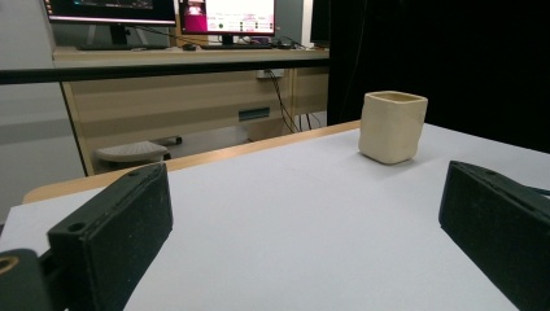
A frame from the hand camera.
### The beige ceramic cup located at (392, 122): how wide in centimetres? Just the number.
9.6

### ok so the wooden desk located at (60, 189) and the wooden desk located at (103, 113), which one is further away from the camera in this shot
wooden desk located at (103, 113)

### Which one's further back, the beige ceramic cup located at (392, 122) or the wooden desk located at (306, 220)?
beige ceramic cup

